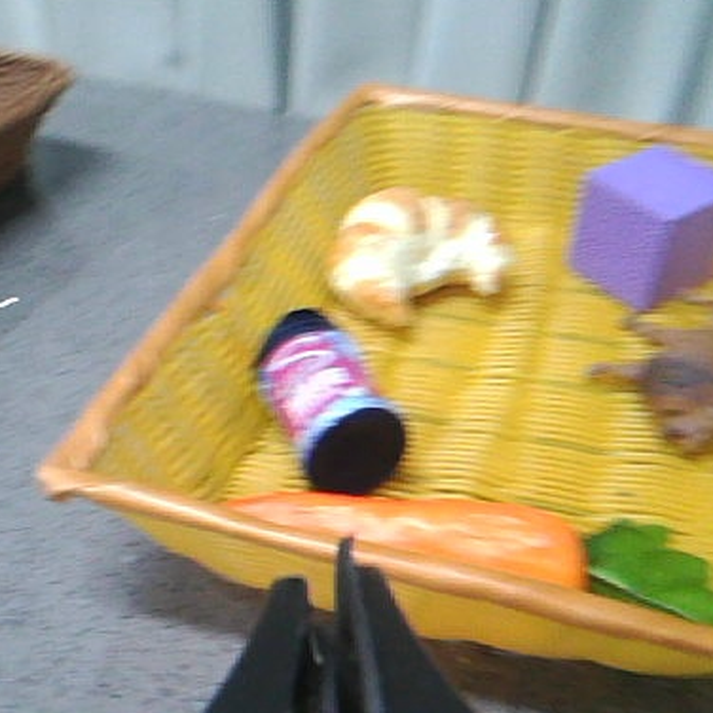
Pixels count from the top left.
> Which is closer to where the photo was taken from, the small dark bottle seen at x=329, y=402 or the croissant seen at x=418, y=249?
small dark bottle
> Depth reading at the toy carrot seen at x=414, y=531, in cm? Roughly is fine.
34
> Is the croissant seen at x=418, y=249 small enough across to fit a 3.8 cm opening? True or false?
False
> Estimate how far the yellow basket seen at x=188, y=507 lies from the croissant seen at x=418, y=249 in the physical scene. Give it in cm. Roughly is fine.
25
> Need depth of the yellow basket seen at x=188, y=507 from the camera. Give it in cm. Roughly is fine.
29
